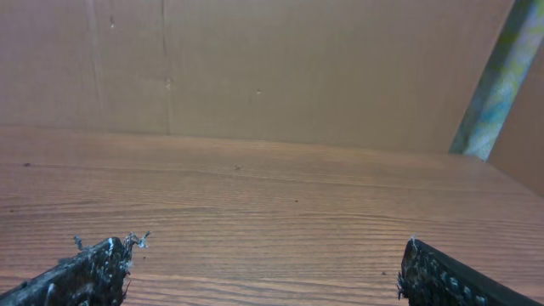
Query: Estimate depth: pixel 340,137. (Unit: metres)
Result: 0.643 m
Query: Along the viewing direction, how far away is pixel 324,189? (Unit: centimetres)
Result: 47.3 cm
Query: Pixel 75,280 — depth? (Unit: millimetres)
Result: 67 mm
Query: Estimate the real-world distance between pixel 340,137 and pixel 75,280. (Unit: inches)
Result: 24.3 in
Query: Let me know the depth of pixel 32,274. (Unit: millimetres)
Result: 283 mm
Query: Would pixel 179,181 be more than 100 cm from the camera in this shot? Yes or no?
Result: no
